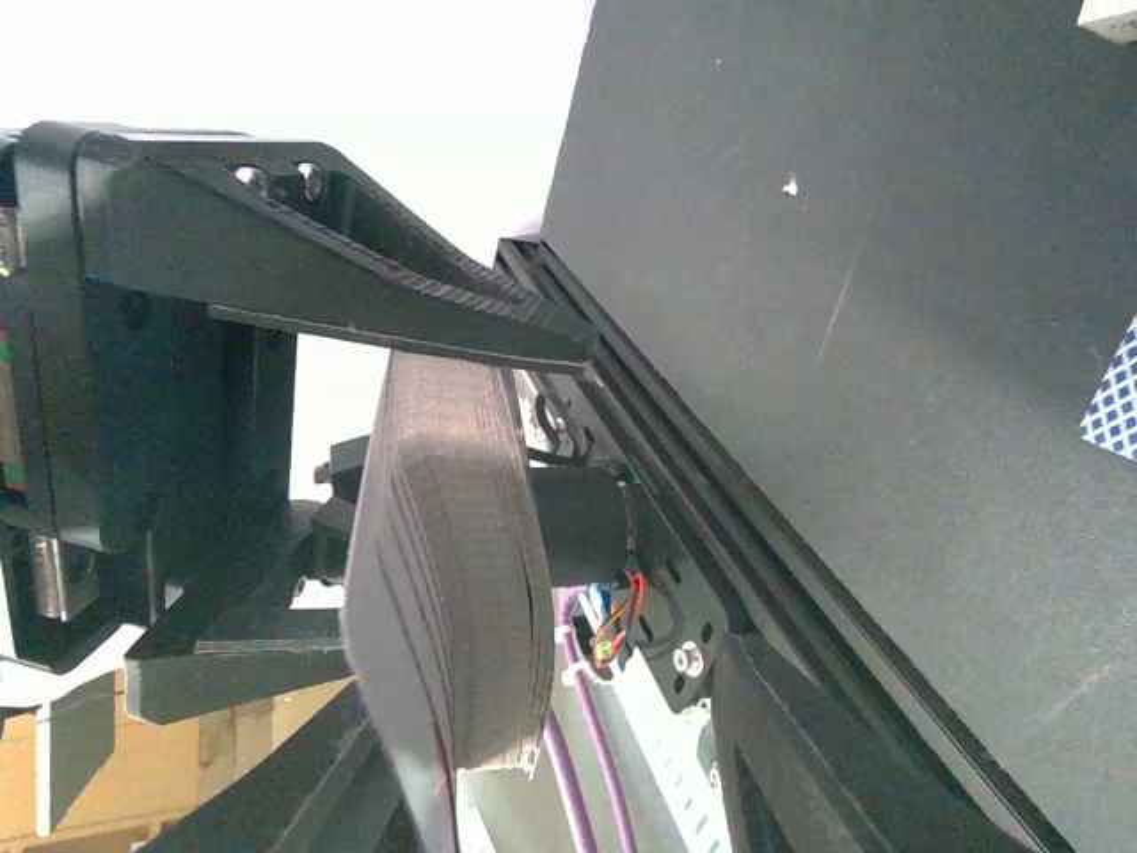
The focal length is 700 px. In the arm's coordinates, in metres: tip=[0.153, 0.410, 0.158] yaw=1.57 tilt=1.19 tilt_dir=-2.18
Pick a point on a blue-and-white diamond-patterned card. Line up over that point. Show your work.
Blue-and-white diamond-patterned card: at (1111, 416)
Where the gripper would land: (581, 670)
Gap right in the picture ≈ -0.009 m, after correcting for the viewing angle (in raw pixels, the point is right of the landing spot)
Gap up in the picture ≈ 0.044 m
Picture right, in the arm's axes = (cos(yaw), sin(yaw)) = (cos(1.57), sin(1.57)) = (0.001, 1.000)
Picture up, in the arm's axes = (-sin(yaw), cos(yaw)) = (-1.000, 0.001)
Move = gap right × picture right + gap up × picture up = -0.009 × (0.001, 1.000) + 0.044 × (-1.000, 0.001) = (-0.044, -0.009) m
Goal = tip + move = (0.153, 0.410) + (-0.044, -0.009) = (0.109, 0.401) m
Length of the move = √((-0.044)² + (-0.009)²) = 0.045 m
Lined up already (within 0.02 m)? 0.045 ≥ 0.02, so no
